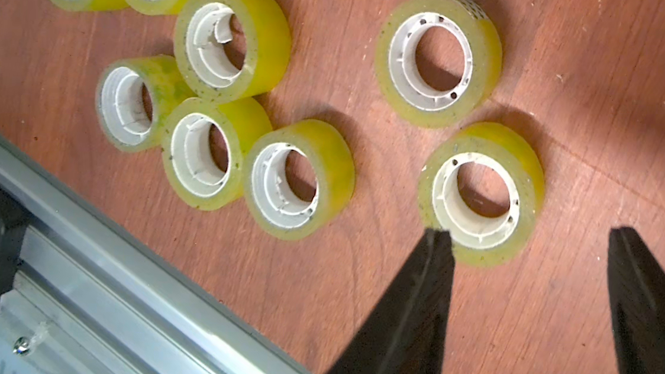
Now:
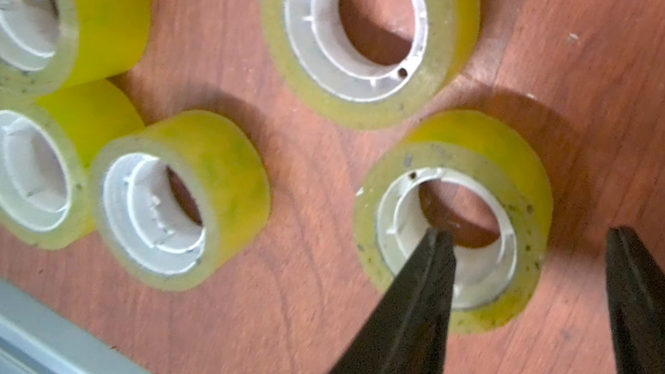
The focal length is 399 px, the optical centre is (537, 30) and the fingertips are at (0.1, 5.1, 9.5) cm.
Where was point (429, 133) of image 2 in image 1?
[468, 133]
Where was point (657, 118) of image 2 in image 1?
[609, 129]
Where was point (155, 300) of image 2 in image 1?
[258, 262]
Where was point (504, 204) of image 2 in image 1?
[513, 176]
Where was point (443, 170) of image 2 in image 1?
[476, 155]
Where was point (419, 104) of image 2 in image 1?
[464, 114]
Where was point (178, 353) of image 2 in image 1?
[269, 305]
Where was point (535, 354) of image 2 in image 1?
[530, 300]
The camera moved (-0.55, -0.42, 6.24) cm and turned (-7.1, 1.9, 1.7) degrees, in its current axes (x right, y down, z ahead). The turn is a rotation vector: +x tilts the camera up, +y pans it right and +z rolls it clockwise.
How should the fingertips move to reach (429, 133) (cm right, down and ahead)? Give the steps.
Same point in image 1: (468, 133)
Lens distortion: small, but non-square pixels can throw off triangulation
Estimated depth ≈ 9.5 cm
Right of the camera ≈ -2.6 cm
Down from the camera ≈ 2.3 cm
From the fingertips = (right, down, depth) − fingertips = (-2.6, 2.3, 9.5) − (0.1, 5.1, 9.5) = (-2.7, -2.8, 0.0) cm
If I closed now, would that point be between the fingertips? no
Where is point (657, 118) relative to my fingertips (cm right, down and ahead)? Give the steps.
Same point in image 1: (609, 129)
Lens distortion: small
Corrected for the turn = (609, 129) rotated by (7.1, -1.9, -1.7) degrees = (596, 76)
Parallax in x = 596 − 657 = -61 px
Pixels from centre = 596 − 537 = 59 px
Depth = (focal length × move right − pixels from centre × move ahead) / parallax = (399 × (-0.55) − 59 × 6.24) / (-61) = (-219.45 − 368.16) / (-61) = -587.61 / (-61) = 9.6 cm
Right of the camera = (x − centre x) × depth / focal length = (657 − 537) × 9.6 / 399 = 2.9 cm
Down from the camera = (y − centre y) × depth / focal length = (118 − 30) × 9.6 / 399 = 2.1 cm
From the fingertips = (right, down, depth) − fingertips = (2.9, 2.1, 9.6) − (0.1, 5.1, 9.5) = (2.8, -3.0, 0.1) cm
If I closed now, would that point be between the fingertips? no
